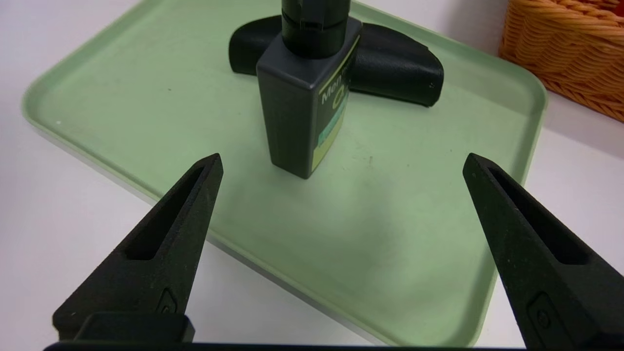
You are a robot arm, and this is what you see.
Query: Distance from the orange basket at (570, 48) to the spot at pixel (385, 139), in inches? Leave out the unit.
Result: 6.0
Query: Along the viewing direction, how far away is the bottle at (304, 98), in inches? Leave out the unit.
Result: 6.1
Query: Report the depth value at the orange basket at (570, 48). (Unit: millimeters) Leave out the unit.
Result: 239
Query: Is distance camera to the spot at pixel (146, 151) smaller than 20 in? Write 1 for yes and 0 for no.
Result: 1
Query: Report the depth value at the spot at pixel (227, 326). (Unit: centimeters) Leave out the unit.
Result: 19.6
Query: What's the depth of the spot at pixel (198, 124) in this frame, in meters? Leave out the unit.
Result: 0.260
